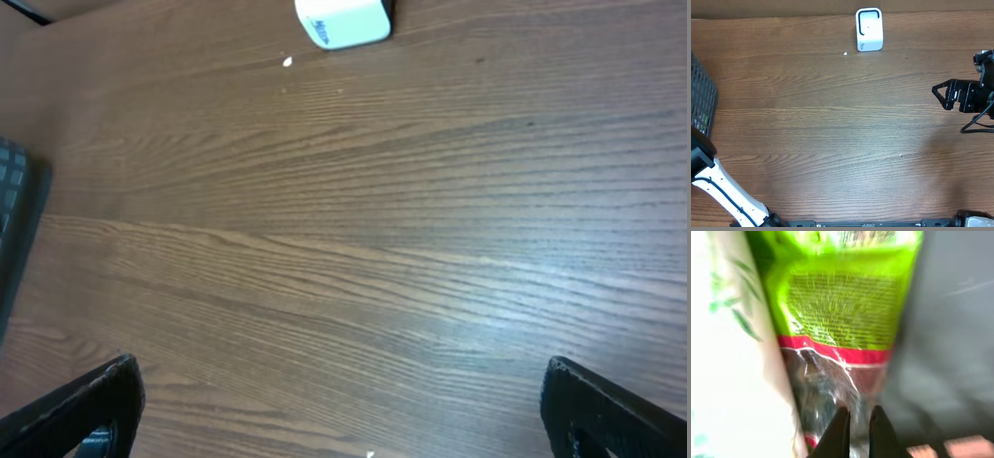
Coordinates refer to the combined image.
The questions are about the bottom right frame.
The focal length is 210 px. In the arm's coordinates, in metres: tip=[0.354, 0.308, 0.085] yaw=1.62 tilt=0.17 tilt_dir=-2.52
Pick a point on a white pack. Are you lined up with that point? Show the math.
White pack: at (723, 357)
Going straight down, the gripper lands at: (859, 385)
Error right in the picture: about -0.071 m
Error up in the picture: about 0.022 m
Picture right, in the arm's axes = (cos(yaw), sin(yaw)) = (cos(1.62), sin(1.62)) = (-0.049, 0.999)
Picture up, in the arm's axes = (-sin(yaw), cos(yaw)) = (-0.999, -0.049)
Move = error right * picture right + error up * picture up = -0.071 * (-0.049, 0.999) + 0.022 * (-0.999, -0.049) = (-0.018, -0.072) m
Target = tip + move = (0.354, 0.308) + (-0.018, -0.072) = (0.336, 0.236) m
Distance to move = sqrt((-0.018)^2 + (-0.072)^2) = 0.074 m
Lined up (within 0.02 m)? 0.074 >= 0.02, so no
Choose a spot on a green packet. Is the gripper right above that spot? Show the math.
Green packet: at (837, 306)
Going straight down, the gripper lands at: (859, 385)
Error right in the picture: about -0.013 m
Error up in the picture: about 0.047 m
Picture right, in the arm's axes = (cos(yaw), sin(yaw)) = (cos(1.62), sin(1.62)) = (-0.049, 0.999)
Picture up, in the arm's axes = (-sin(yaw), cos(yaw)) = (-0.999, -0.049)
Move = error right * picture right + error up * picture up = -0.013 * (-0.049, 0.999) + 0.047 * (-0.999, -0.049) = (-0.046, -0.015) m
Target = tip + move = (0.354, 0.308) + (-0.046, -0.015) = (0.308, 0.293) m
Distance to move = sqrt((-0.046)^2 + (-0.015)^2) = 0.048 m
Lined up (within 0.02 m)? 0.048 >= 0.02, so no
